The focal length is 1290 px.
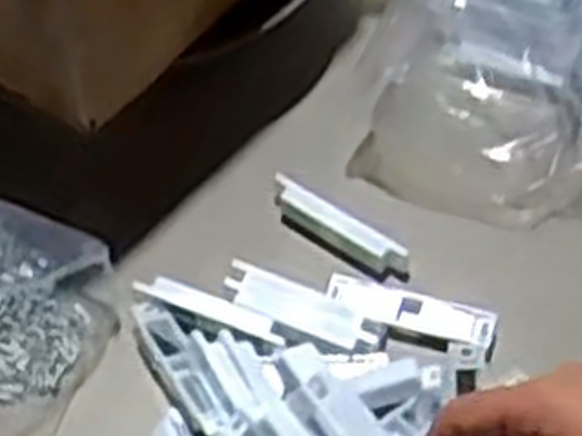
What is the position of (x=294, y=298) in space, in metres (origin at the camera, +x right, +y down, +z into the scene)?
(0.002, 0.044, 0.700)

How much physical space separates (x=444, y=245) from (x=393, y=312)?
62 millimetres

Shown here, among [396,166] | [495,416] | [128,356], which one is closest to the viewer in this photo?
[495,416]

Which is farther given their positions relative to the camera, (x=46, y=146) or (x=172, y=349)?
(x=46, y=146)

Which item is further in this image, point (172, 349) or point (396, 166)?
point (396, 166)

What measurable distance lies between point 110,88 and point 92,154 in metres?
0.078

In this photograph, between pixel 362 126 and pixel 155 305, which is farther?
pixel 362 126

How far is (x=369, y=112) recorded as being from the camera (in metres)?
0.781

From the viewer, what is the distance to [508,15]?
2.541 ft

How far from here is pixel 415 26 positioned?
0.761m

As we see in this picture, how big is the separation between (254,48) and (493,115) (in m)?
0.151

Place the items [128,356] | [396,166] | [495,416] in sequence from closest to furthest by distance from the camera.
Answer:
[495,416]
[128,356]
[396,166]

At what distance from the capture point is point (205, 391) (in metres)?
0.672

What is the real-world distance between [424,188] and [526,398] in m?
0.253

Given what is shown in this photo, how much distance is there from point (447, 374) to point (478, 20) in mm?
235

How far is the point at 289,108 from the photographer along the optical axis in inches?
30.85

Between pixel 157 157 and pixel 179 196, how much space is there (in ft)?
0.145

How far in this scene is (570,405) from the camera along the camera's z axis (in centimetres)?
52.5

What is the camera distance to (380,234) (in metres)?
0.717

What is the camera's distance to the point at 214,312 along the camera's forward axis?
70.1cm

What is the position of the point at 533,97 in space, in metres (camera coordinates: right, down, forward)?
(0.151, -0.075, 0.800)

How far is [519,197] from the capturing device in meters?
0.754

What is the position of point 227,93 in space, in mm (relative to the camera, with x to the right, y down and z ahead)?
(-38, -74, 771)
